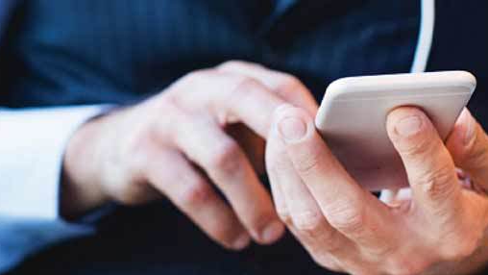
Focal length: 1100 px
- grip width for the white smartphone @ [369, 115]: 3.0 inches.
